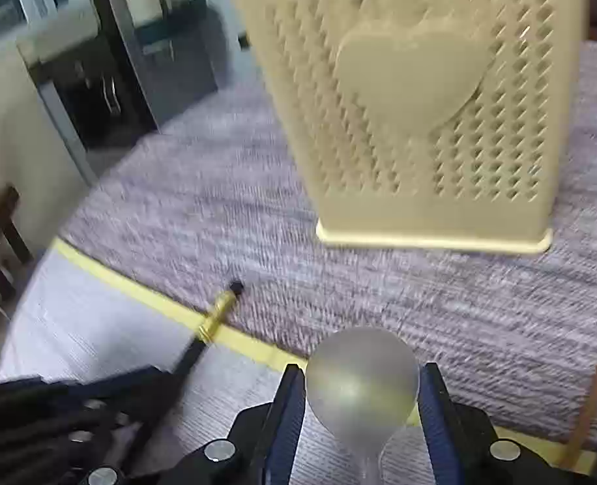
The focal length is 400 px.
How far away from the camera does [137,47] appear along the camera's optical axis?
2.528 ft

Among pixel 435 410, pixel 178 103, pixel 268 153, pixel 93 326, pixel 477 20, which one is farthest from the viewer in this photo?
pixel 178 103

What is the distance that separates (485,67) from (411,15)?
3.3cm

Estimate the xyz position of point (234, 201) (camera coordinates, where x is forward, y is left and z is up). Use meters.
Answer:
(0.293, 0.047, 0.031)

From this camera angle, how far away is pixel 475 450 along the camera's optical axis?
2.84 inches

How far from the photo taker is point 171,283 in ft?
0.813

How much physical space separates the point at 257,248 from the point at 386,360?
138mm

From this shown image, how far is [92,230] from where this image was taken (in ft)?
1.103

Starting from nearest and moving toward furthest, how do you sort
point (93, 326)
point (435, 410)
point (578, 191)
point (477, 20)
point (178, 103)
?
1. point (435, 410)
2. point (477, 20)
3. point (578, 191)
4. point (93, 326)
5. point (178, 103)

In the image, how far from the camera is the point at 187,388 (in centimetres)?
18.6

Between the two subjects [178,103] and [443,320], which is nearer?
[443,320]

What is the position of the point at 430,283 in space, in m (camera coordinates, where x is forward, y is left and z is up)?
(0.190, -0.065, -0.020)

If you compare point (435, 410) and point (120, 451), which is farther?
point (120, 451)

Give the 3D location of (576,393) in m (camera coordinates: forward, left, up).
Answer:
(0.125, -0.111, -0.060)

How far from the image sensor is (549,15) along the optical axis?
4.05 inches

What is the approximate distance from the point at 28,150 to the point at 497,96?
111.3 centimetres

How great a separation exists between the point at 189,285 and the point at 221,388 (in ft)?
0.261

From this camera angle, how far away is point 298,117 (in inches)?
6.96

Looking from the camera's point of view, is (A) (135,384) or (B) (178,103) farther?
(B) (178,103)

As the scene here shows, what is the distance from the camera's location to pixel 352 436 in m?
0.115

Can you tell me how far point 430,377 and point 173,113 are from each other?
0.959 metres

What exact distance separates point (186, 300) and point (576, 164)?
0.270 metres

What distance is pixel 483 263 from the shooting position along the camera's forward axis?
7.42 inches
